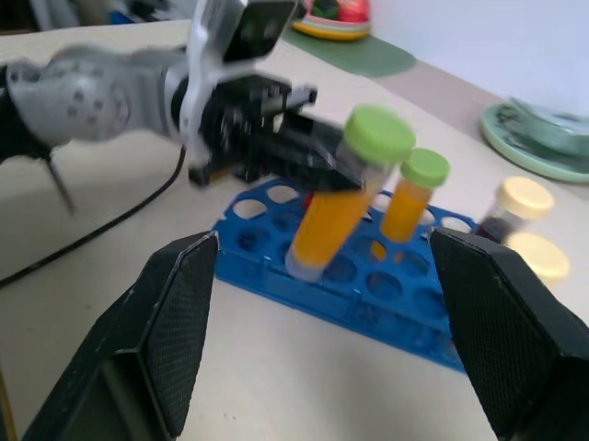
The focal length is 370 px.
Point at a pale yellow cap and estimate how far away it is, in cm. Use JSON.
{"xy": [543, 256], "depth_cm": 20.0}
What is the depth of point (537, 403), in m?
0.061
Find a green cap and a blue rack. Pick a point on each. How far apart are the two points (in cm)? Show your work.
Green cap: pixel (381, 138), depth ≈ 17.8 cm
Blue rack: pixel (387, 300), depth ≈ 26.1 cm
Gap in the image plane ≈ 10.0 cm
Depth gap = 26.1 - 17.8 = 8.3 cm
Total distance = sqrt(gap in the image plane^2 + depth gap^2) = sqrt(10.0^2 + 8.3^2) = 13.0 cm
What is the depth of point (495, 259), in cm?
7.4
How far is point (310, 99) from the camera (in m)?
0.253
